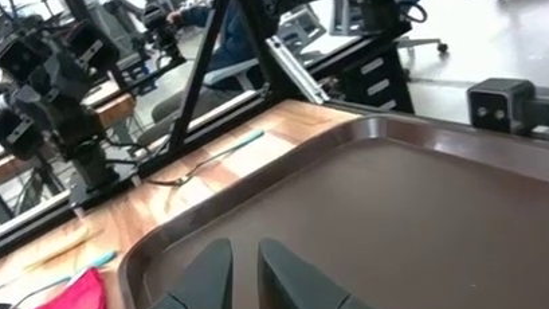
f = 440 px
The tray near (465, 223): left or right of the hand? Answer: right
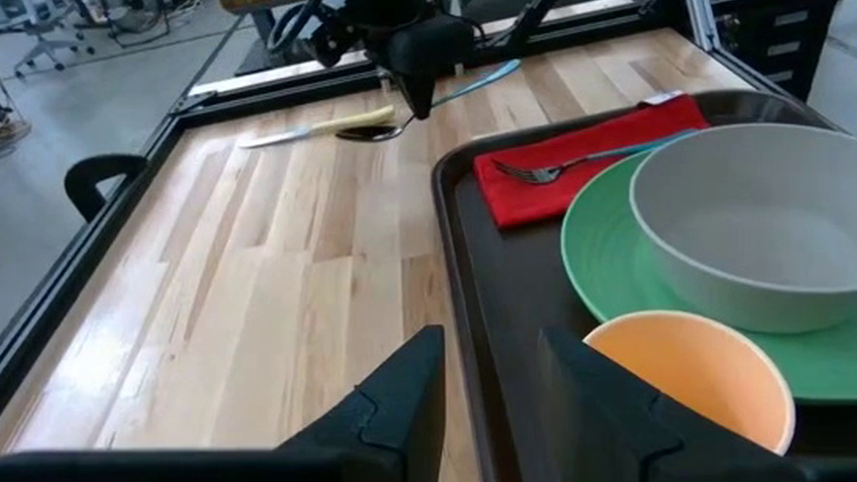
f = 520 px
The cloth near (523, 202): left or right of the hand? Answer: right
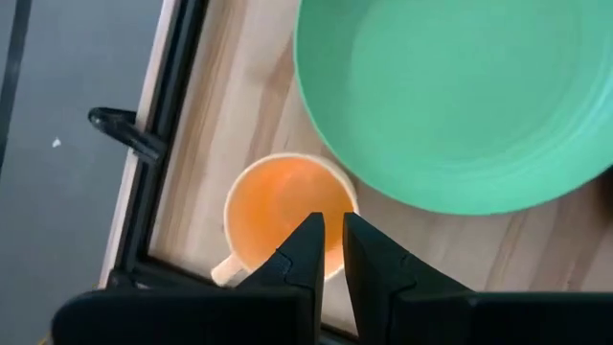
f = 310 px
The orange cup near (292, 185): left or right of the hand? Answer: left
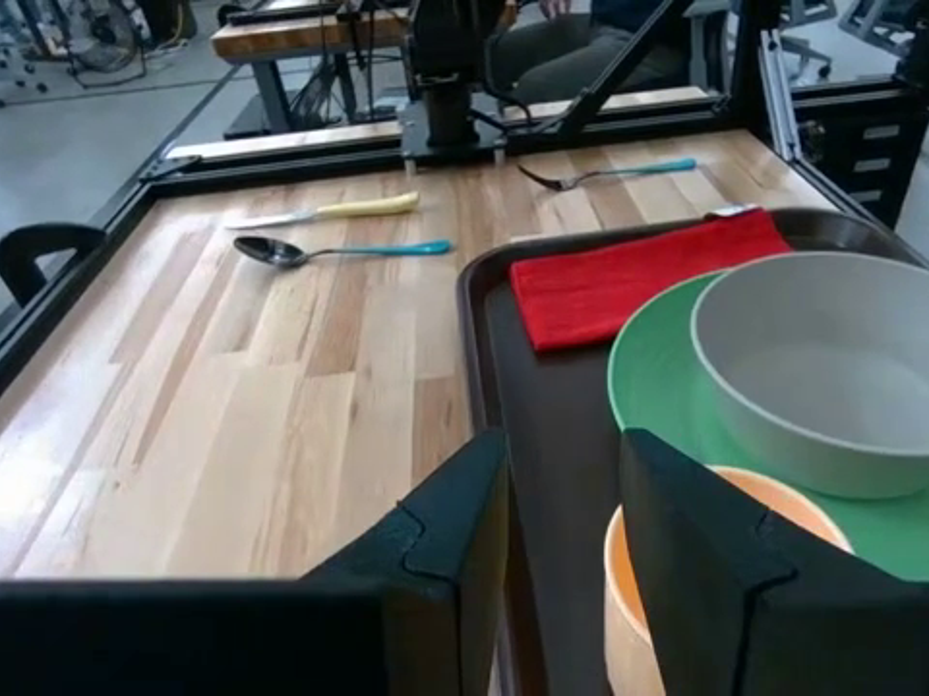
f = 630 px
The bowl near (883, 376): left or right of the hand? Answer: right
